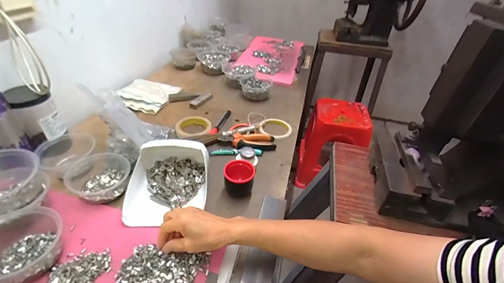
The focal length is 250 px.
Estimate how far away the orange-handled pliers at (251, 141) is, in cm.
67.9
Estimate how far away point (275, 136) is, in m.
0.748
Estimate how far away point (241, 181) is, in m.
0.518
